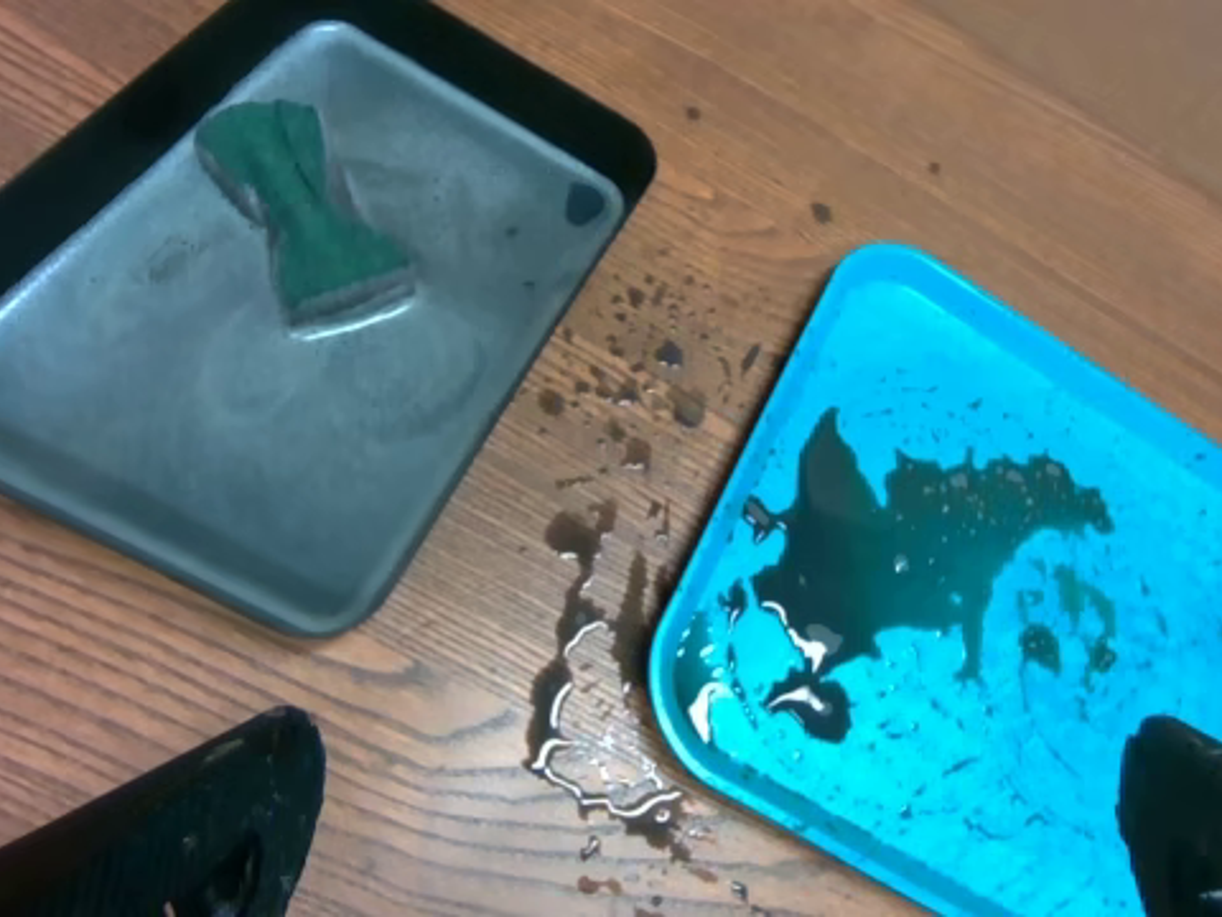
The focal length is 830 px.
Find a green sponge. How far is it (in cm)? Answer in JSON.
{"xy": [299, 215], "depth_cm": 34.8}
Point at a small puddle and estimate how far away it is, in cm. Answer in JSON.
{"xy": [604, 727], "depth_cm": 32.6}
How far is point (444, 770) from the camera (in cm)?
30.2
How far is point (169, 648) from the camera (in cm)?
28.6
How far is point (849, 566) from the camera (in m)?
0.385
